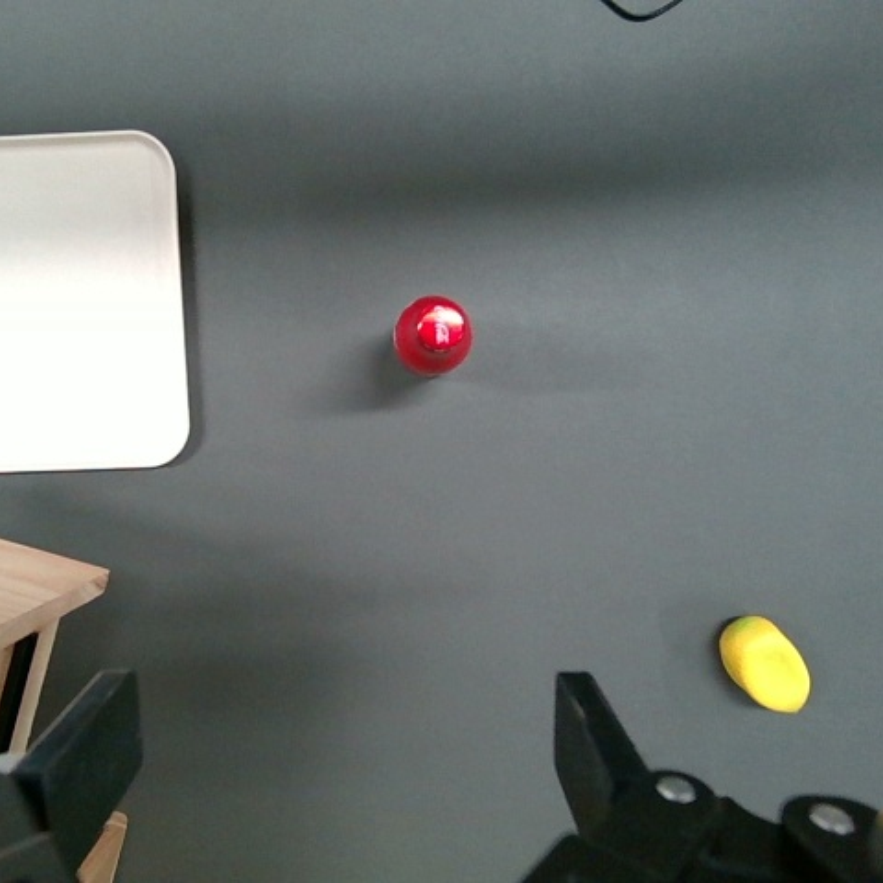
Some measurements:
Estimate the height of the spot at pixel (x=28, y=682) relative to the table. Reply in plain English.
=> It's 21.6 centimetres up.
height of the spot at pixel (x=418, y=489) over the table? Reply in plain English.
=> Its height is 0.0 centimetres.
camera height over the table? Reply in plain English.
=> The camera is at 59.0 centimetres.
